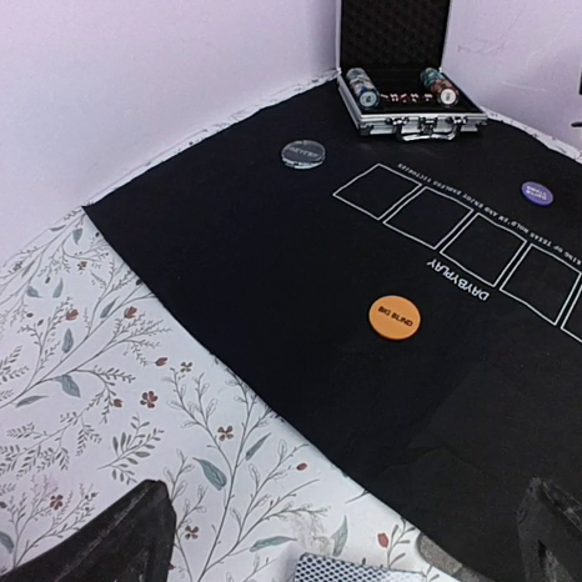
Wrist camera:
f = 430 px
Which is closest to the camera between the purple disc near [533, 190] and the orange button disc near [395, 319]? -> The orange button disc
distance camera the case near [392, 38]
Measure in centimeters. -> 66.5 cm
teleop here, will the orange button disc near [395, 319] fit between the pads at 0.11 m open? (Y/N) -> Y
